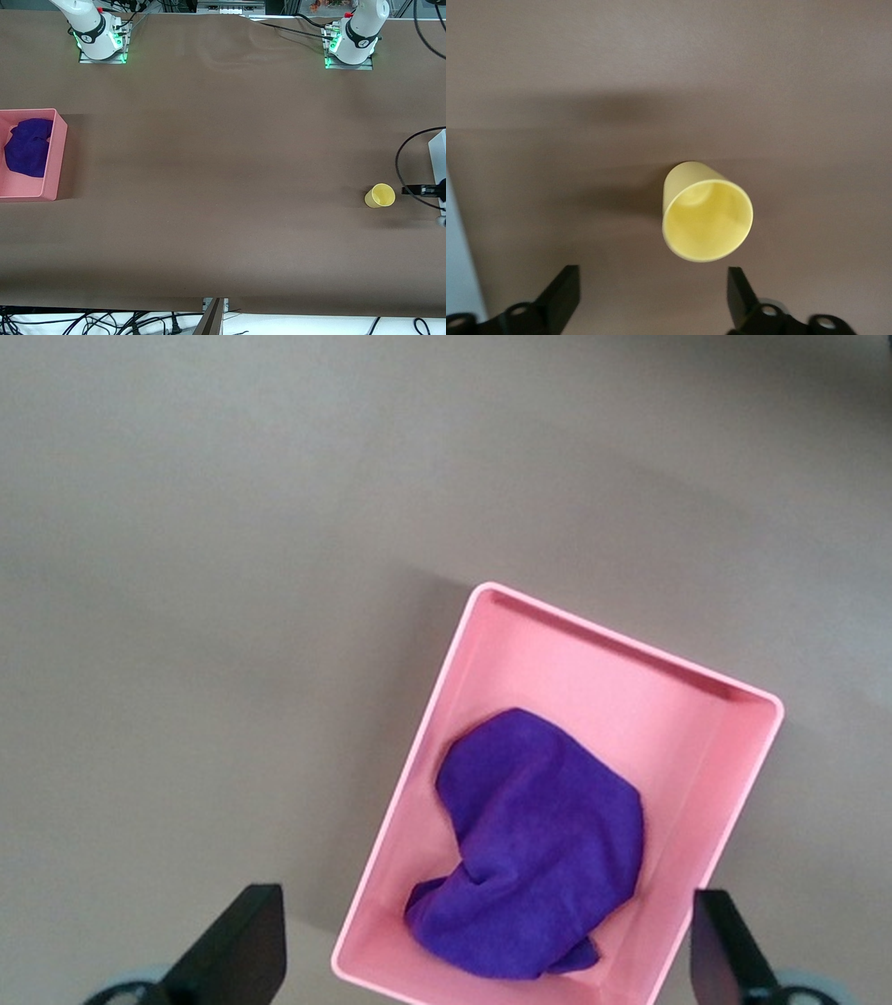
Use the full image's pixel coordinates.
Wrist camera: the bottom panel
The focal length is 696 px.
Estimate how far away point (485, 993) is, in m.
0.566
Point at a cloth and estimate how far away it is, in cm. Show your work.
Position in the image: (536, 848)
Endpoints: (502, 978), (561, 728)
Apparent span = sqrt((561 - 502)^2 + (978 - 728)^2) = 257 px
True span: about 21.5 cm
Depth = focal length * true span / apparent span = 696 * 21.5 / 257 = 58.2 cm
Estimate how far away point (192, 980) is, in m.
0.114
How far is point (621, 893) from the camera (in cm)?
59.1
